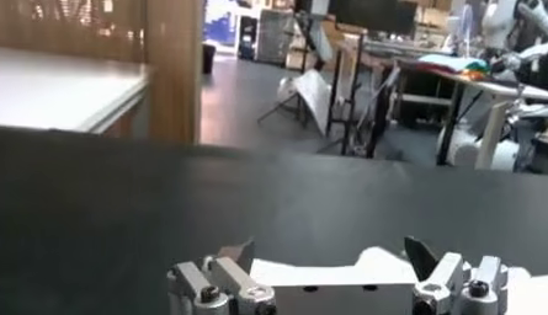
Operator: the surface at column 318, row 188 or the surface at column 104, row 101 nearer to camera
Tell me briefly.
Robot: I'd say the surface at column 318, row 188.
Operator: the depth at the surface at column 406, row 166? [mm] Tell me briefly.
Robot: Close to 610 millimeters.
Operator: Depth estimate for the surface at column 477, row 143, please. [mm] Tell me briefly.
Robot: About 2646 millimeters from the camera.
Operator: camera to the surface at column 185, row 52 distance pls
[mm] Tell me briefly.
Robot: 1028 millimeters, roughly.
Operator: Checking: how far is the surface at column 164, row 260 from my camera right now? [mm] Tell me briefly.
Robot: Roughly 354 millimeters.
